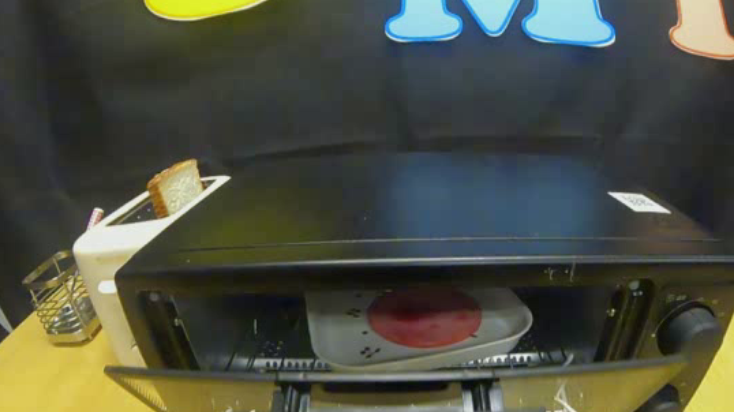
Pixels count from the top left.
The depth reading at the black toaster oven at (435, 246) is 22 cm.
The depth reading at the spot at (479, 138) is 68 cm.
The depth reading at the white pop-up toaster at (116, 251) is 35 cm.
